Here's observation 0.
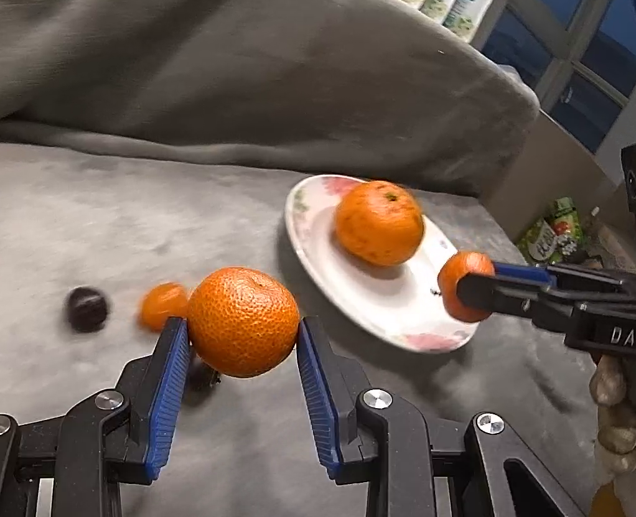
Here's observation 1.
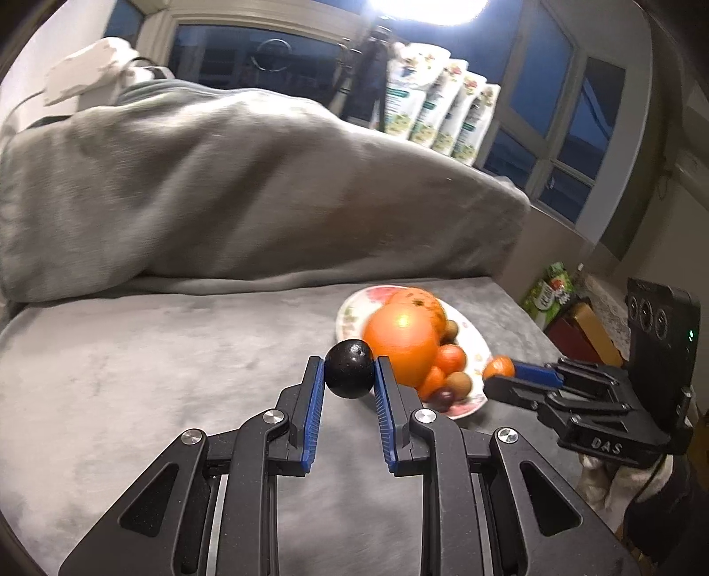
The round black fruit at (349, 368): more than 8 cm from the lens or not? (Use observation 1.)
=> yes
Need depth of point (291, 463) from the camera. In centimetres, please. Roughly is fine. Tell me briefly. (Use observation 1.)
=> It's roughly 7 cm from the lens.
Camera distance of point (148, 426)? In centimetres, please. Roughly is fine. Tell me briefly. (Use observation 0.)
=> The camera is 7 cm from point (148, 426).
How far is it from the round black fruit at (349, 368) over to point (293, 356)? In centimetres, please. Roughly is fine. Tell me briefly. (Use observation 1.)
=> Estimated: 15 cm.
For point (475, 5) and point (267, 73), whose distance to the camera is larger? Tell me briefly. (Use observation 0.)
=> It would be point (475, 5).
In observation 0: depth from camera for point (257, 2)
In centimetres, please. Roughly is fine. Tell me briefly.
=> That's 23 cm.
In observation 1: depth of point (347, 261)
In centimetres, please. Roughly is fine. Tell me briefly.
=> It's roughly 36 cm from the lens.
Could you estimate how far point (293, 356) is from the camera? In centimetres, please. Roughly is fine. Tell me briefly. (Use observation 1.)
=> Depth: 25 cm.
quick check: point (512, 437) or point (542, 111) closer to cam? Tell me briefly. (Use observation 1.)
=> point (512, 437)
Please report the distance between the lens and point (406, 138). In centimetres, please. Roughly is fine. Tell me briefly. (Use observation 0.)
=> Looks like 42 cm.
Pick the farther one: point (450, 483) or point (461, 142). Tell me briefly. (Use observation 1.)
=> The more distant is point (461, 142).
